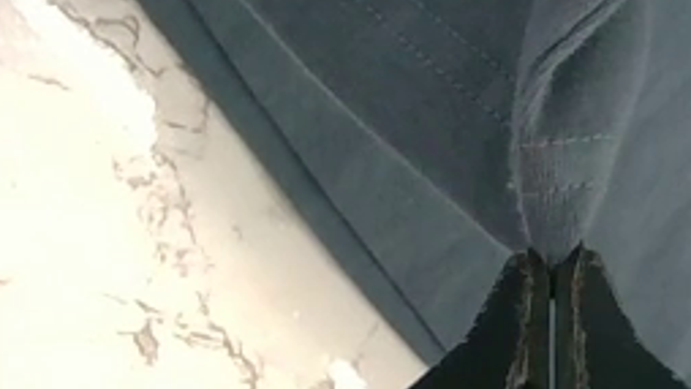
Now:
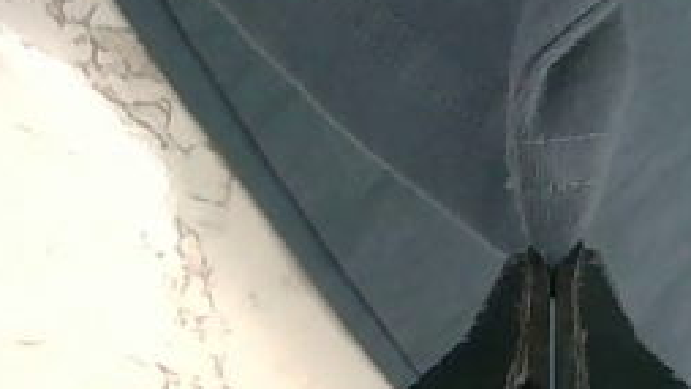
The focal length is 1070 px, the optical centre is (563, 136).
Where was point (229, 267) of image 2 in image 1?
[210, 198]
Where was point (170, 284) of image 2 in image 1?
[146, 217]
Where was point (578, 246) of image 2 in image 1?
on the gripper
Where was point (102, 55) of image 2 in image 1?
out of view
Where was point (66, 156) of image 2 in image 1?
[25, 80]
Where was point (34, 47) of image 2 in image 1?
out of view
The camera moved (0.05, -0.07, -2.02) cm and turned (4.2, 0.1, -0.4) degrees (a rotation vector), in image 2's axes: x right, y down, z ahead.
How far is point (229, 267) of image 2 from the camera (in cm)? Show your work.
Match in image 1: (210, 198)
Lens distortion: small
With the camera's turn undone = (210, 198) rotated by (-4.2, -0.1, 0.4) degrees = (205, 275)
Shift in x = 205 - 229 = -24 px
Pixels from centre = 205 - 563 = -358 px
Depth = (focal length * move right - pixels from centre * move ahead) / shift = (1070 * 0.05 - (-358) * (-2.02)) / (-24) = (53.5 - 723.16) / (-24) = -669.66 / (-24) = 27.9 cm
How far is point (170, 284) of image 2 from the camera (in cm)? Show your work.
Match in image 1: (146, 217)
Lens distortion: small
With the camera's turn undone = (146, 217) rotated by (-4.2, -0.1, 0.4) degrees = (140, 294)
Shift in x = 140 - 170 = -30 px
Pixels from centre = 140 - 563 = -423 px
Depth = (focal length * move right - pixels from centre * move ahead) / shift = (1070 * 0.05 - (-423) * (-2.02)) / (-30) = (53.5 - 854.46) / (-30) = -800.96 / (-30) = 26.7 cm
